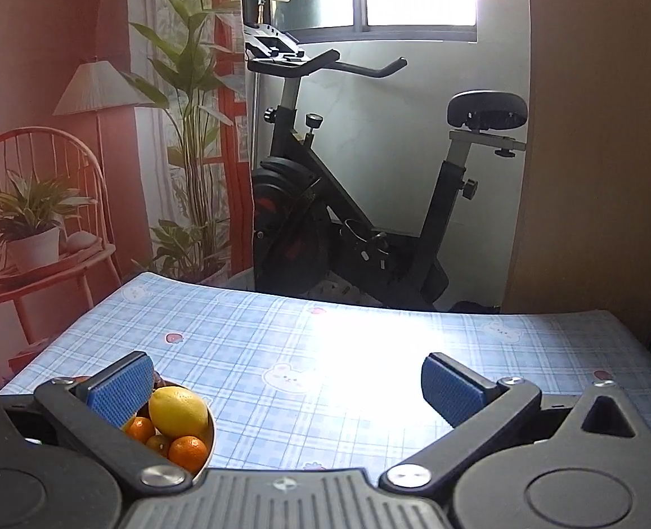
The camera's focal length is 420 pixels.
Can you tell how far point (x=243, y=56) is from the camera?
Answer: 1.097 metres
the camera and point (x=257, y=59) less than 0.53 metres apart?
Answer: no
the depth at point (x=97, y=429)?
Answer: 0.066 metres
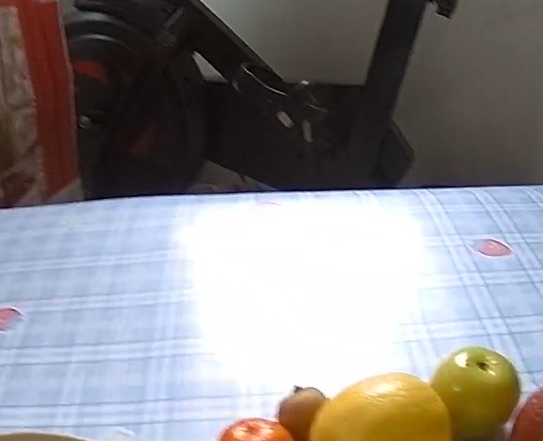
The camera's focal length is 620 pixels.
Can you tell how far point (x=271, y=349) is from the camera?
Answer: 0.322 metres
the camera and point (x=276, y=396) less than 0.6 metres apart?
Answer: yes
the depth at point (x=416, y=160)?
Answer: 1.170 metres
